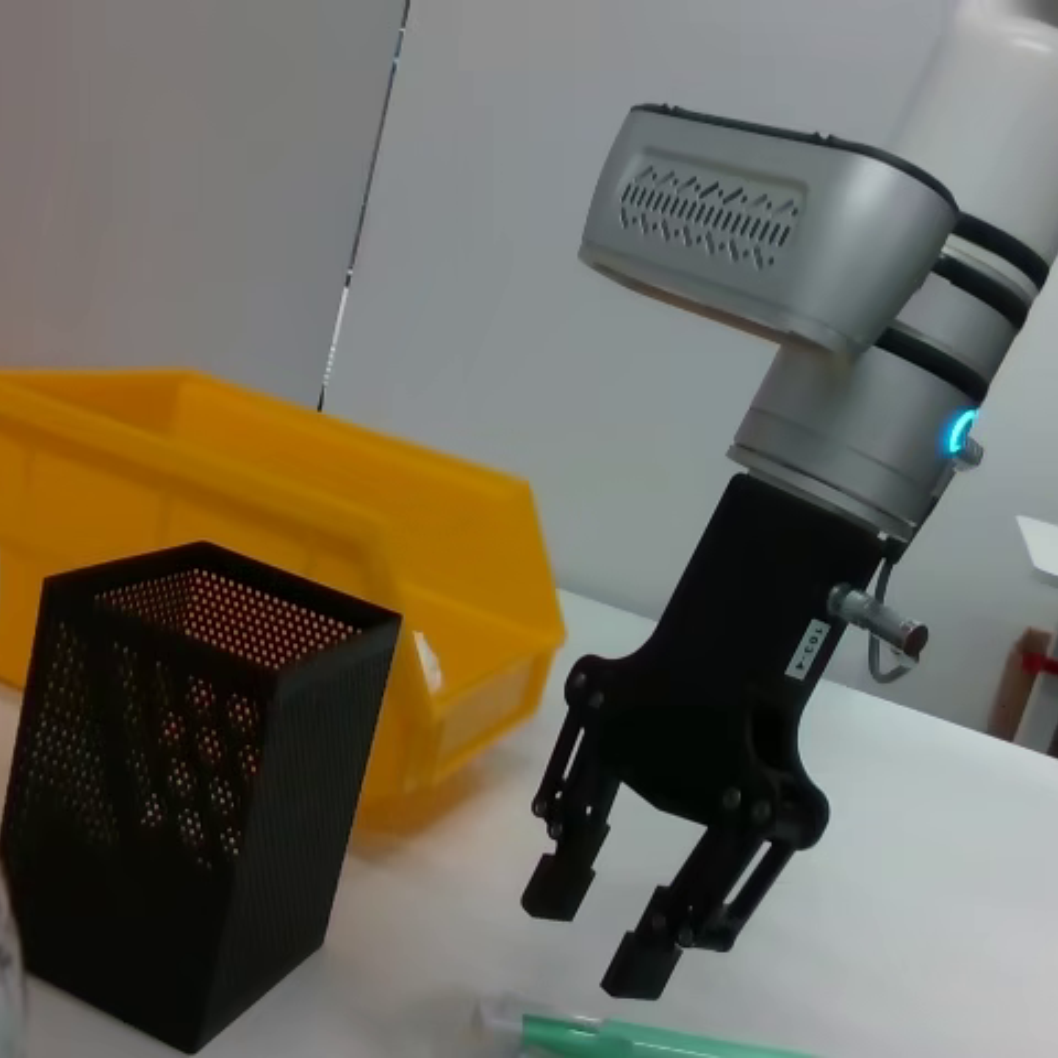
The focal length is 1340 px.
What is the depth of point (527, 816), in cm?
54.5
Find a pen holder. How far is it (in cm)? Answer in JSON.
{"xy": [203, 693], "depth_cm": 33.5}
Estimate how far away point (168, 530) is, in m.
0.492
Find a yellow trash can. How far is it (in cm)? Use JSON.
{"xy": [104, 463], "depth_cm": 49.6}
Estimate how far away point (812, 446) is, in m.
0.342
